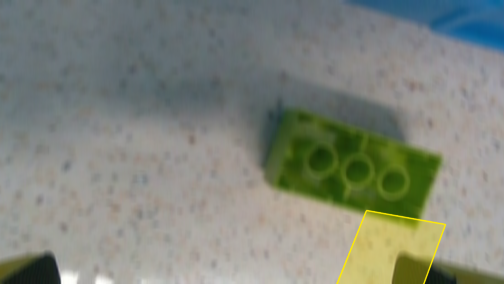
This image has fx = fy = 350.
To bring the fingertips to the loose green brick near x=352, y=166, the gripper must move 2 inches right, 0 inches up and 2 inches forward.
